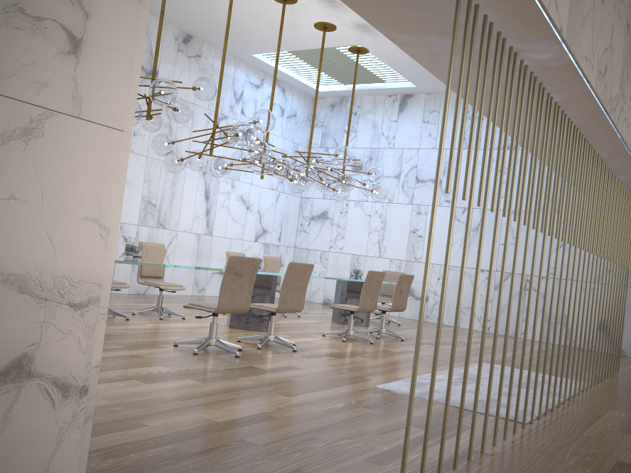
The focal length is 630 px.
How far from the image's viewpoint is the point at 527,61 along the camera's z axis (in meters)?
4.07

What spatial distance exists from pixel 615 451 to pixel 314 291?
10.9 meters

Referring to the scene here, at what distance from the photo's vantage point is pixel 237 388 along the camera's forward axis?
4.83 metres

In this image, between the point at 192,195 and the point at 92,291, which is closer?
the point at 92,291

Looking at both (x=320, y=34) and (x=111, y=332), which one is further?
(x=320, y=34)

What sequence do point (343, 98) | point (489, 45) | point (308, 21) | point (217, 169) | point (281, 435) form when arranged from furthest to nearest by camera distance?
point (343, 98) → point (308, 21) → point (217, 169) → point (281, 435) → point (489, 45)

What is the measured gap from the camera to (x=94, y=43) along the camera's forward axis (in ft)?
3.38

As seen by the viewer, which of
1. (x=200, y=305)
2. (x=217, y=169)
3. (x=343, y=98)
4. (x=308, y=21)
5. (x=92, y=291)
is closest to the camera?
(x=92, y=291)

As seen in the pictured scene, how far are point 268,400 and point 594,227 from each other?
3956 millimetres

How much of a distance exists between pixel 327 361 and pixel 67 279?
229 inches

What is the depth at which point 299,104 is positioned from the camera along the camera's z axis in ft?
49.8

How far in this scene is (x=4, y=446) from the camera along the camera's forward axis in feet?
3.15

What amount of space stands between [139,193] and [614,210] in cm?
774

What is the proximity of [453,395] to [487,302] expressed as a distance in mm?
2073

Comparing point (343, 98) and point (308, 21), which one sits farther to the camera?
point (343, 98)

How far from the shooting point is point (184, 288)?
874 centimetres

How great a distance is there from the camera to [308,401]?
4.71 m

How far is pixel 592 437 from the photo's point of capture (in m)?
4.71

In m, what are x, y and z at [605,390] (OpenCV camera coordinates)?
(3.24, 1.72, 7.07)

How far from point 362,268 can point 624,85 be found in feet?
30.4

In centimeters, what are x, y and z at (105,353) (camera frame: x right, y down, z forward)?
(-186, 103, 556)

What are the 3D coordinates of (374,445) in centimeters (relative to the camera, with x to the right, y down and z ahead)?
(36, 125, 379)

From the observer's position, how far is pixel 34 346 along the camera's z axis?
3.24ft
